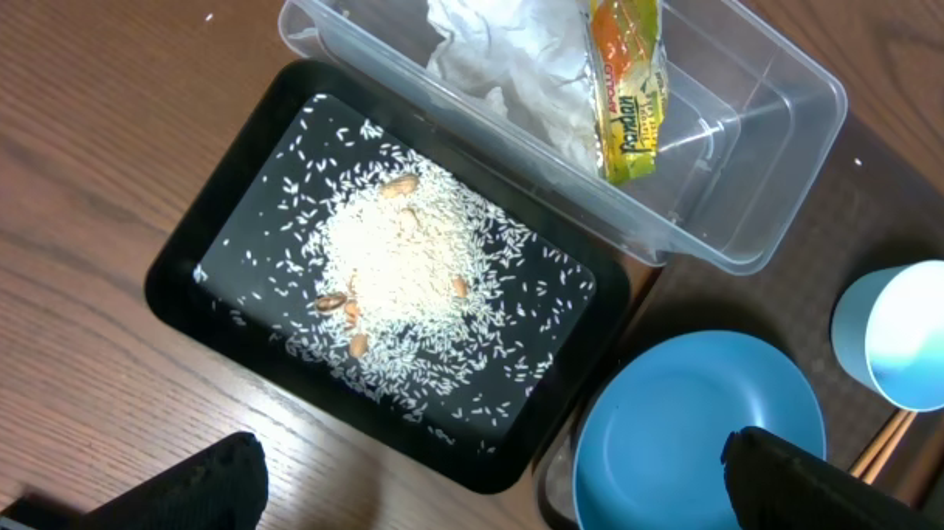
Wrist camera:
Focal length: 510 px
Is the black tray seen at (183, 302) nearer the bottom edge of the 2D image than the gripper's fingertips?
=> no
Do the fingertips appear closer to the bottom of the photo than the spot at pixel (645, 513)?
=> no
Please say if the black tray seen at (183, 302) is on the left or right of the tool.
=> left
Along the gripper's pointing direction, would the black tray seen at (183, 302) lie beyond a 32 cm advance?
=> no
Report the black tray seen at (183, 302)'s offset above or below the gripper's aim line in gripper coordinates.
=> 8.9 cm down
